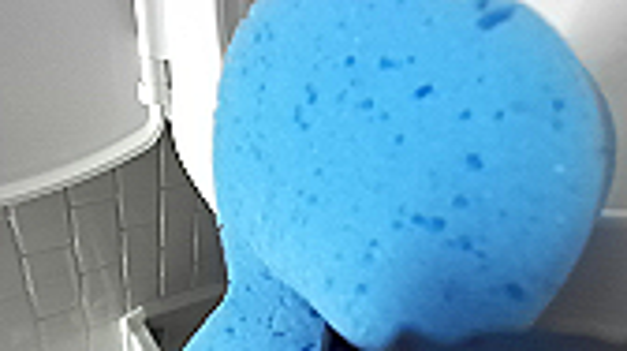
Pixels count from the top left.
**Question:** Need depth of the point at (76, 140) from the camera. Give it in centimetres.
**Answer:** 28.1 centimetres

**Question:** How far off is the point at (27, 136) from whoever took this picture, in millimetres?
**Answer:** 265 millimetres

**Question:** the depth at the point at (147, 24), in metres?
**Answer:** 0.267 metres

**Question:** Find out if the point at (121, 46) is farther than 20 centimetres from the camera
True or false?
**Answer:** true

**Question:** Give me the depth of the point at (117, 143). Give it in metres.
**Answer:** 0.295 metres

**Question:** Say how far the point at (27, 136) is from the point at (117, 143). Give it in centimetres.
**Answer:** 6.4 centimetres

